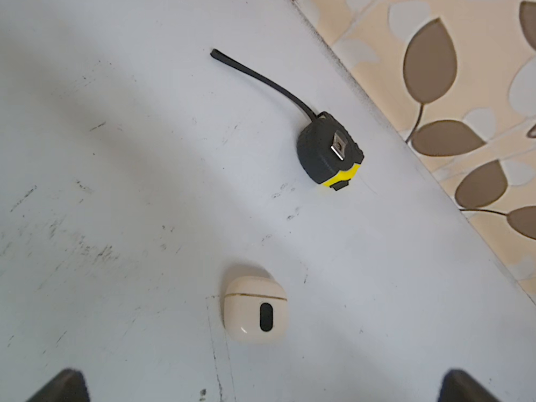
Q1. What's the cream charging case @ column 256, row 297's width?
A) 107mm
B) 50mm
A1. B

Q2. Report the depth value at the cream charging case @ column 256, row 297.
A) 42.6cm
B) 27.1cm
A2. B

